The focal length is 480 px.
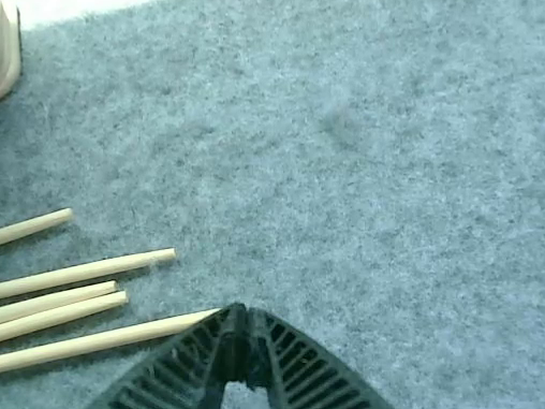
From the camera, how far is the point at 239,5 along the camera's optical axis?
0.235m

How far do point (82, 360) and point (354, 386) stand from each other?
4.21 inches

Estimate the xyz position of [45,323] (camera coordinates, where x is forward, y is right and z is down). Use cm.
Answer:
(16.5, -7.7, 4.1)

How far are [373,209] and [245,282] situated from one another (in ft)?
0.183

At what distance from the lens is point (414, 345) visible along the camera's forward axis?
0.159m

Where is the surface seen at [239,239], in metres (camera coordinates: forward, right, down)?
(0.180, -0.012, 0.013)

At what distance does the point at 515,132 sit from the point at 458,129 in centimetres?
2.2

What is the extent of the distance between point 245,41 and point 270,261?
0.353 ft

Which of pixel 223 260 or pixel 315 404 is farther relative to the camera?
pixel 223 260

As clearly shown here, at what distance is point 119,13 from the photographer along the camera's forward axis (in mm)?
236

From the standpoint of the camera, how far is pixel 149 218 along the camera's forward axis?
0.186 metres

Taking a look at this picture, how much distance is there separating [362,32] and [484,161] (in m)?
0.081

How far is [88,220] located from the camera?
0.187 m

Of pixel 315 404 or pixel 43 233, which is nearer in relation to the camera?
pixel 315 404

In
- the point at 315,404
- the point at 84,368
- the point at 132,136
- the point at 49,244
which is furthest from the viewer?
the point at 132,136

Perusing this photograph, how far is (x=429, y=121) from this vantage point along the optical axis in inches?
7.83

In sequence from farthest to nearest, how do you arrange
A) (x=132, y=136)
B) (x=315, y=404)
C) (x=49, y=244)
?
(x=132, y=136) > (x=49, y=244) > (x=315, y=404)

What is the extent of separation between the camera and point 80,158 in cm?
20.0

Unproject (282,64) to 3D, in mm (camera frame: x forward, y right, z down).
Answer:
(217, 5, -62)

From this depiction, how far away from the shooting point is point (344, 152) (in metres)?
0.194

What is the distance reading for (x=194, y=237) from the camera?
0.594 feet

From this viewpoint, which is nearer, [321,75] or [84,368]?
[84,368]

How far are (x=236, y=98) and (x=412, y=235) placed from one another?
9.4 centimetres
